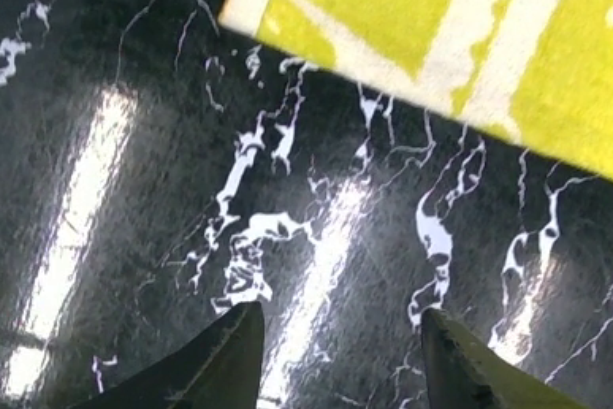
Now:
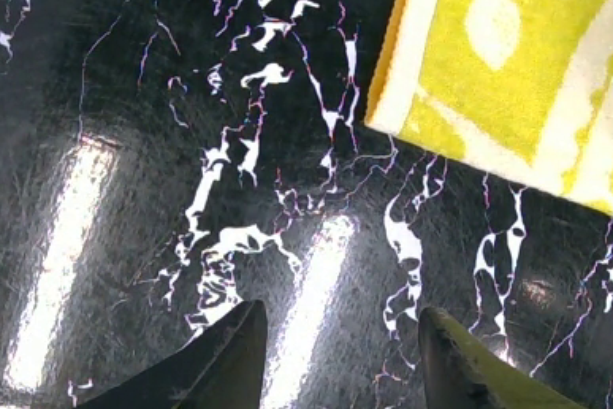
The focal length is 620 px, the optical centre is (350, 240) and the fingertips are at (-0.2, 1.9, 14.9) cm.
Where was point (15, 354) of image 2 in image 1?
[42, 328]
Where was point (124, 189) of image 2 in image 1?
[156, 170]
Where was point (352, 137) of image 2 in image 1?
[389, 128]
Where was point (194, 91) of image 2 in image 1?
[231, 73]
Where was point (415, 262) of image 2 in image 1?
[445, 258]
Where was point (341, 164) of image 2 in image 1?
[376, 155]
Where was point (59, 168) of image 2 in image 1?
[93, 146]
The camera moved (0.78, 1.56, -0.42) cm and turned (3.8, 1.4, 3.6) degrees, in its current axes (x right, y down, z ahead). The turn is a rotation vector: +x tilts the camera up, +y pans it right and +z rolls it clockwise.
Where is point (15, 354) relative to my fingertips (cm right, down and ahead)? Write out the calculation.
Same point in image 1: (42, 328)
Lens distortion: small
Corrected for the turn = (42, 328) rotated by (-3.8, -1.4, -3.6) degrees = (26, 392)
Disparity in y = 392 - 354 = 38 px
Pixels from centre = 392 - 240 = 152 px
Depth = (focal length * move down - pixels from centre * move ahead) / disparity = (620 * 1.56 - 152 * (-0.42)) / 38 = (967.2 - (-63.84)) / 38 = 1031.04 / 38 = 27.1 cm
Right of the camera ≈ -14.9 cm
Down from the camera ≈ 5.0 cm
Offset = (right, down, depth) - fingertips = (-14.9, 5.0, 27.1) - (-0.2, 1.9, 14.9) = (-14.7, 3.1, 12.2) cm
Is that point where the fingertips would close? no
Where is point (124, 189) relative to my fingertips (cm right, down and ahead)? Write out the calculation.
Same point in image 1: (156, 170)
Lens distortion: small
Corrected for the turn = (156, 170) rotated by (-3.8, -1.4, -3.6) degrees = (137, 224)
Disparity in y = 224 - 189 = 35 px
Pixels from centre = 224 - 240 = -16 px
Depth = (focal length * move down - pixels from centre * move ahead) / disparity = (620 * 1.56 - (-16) * (-0.42)) / 35 = (967.2 - 6.72) / 35 = 960.48 / 35 = 27.4 cm
Right of the camera = (x - centre x) * depth / focal length = (124 - 350) * 27.4 / 620 = -10.0 cm
Down from the camera = (y - centre y) * depth / focal length = (189 - 240) * 27.4 / 620 = -2.3 cm
Offset = (right, down, depth) - fingertips = (-10.0, -2.3, 27.4) - (-0.2, 1.9, 14.9) = (-9.8, -4.2, 12.5) cm
Is that point where the fingertips would close? no
